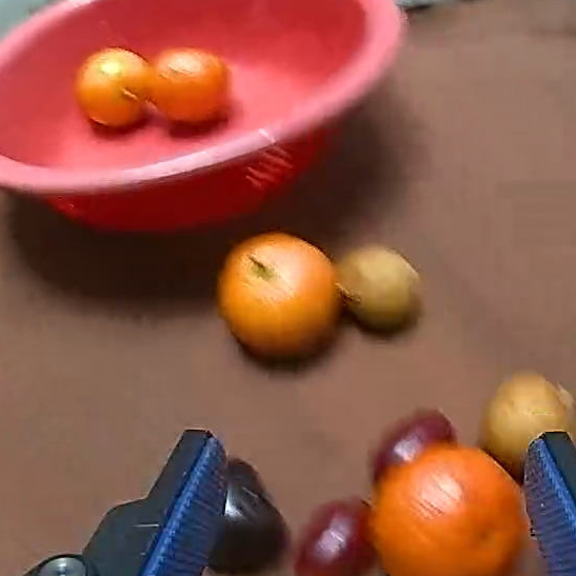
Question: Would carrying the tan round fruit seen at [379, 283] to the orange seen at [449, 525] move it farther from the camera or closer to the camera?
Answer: Closer.

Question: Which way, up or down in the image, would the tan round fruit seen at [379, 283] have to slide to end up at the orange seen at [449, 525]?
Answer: Down.

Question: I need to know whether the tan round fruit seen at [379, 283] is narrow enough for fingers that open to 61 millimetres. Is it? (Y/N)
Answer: Y.

